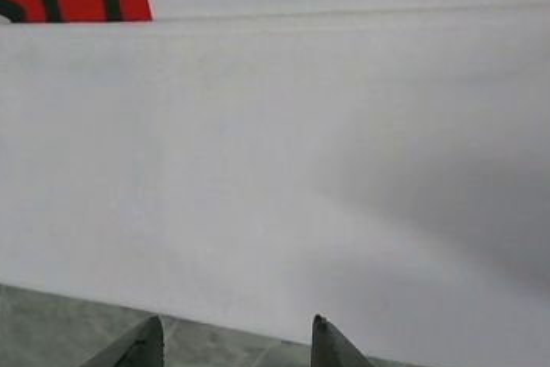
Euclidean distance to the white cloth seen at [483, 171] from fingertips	9 centimetres.
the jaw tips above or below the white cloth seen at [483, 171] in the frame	Below.
